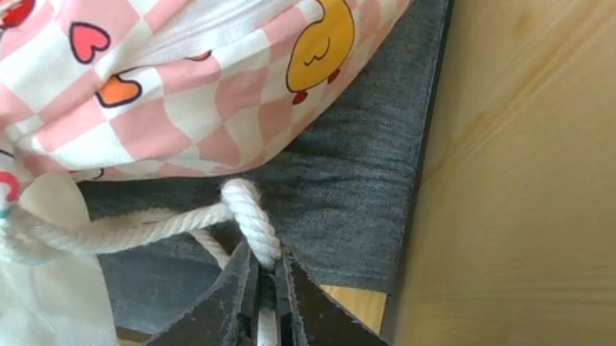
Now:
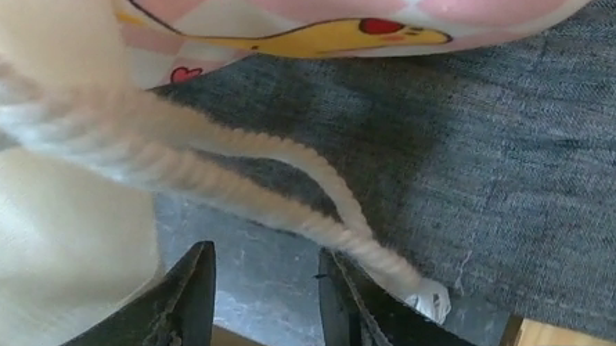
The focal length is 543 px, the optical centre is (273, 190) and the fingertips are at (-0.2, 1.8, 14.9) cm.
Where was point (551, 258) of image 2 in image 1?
[330, 246]
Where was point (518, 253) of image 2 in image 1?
[313, 247]
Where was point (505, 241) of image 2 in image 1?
[306, 241]
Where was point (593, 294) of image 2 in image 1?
[354, 263]
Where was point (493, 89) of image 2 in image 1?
[288, 153]
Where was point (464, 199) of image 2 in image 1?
[281, 221]
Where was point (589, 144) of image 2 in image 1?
[342, 178]
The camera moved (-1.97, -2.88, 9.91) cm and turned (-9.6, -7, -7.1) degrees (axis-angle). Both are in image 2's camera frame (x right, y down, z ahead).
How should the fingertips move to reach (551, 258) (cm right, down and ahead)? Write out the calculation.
Same point in image 1: (330, 246)
Lens distortion: small
Without the rotation = (330, 246) rotated by (9.6, 7, 7.1) degrees = (396, 166)
Shift in x = 396 - 551 = -155 px
Pixels from centre = 396 - 273 = 123 px
Depth = (focal length × move right - pixels from centre × move ahead) / shift = (543 × (-1.97) - 123 × 9.91) / (-155) = (-1069.71 - 1218.93) / (-155) = -2288.64 / (-155) = 14.8 cm
Right of the camera = (x - centre x) × depth / focal length = (551 - 273) × 14.8 / 543 = 7.6 cm
Down from the camera = (y - centre y) × depth / focal length = (258 - 190) × 14.8 / 543 = 1.9 cm
From the fingertips = (right, down, depth) - fingertips = (7.6, 1.9, 14.8) - (-0.2, 1.8, 14.9) = (7.8, 0.1, -0.1) cm
Between the fingers? no
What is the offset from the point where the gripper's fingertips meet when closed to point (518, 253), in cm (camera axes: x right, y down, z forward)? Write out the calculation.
Same point in image 1: (313, 247)
Lens distortion: small
Without the rotation = (313, 247) rotated by (9.6, 7, 7.1) degrees = (378, 165)
Shift in x = 378 - 518 = -140 px
Pixels from centre = 378 - 273 = 105 px
Depth = (focal length × move right - pixels from centre × move ahead) / shift = (543 × (-1.97) - 105 × 9.91) / (-140) = (-1069.71 - 1040.55) / (-140) = -2110.26 / (-140) = 15.1 cm
Right of the camera = (x - centre x) × depth / focal length = (518 - 273) × 15.1 / 543 = 6.8 cm
Down from the camera = (y - centre y) × depth / focal length = (253 - 190) × 15.1 / 543 = 1.8 cm
From the fingertips = (right, down, depth) - fingertips = (6.8, 1.8, 15.1) - (-0.2, 1.8, 14.9) = (7.0, 0.0, 0.2) cm
Between the fingers? no
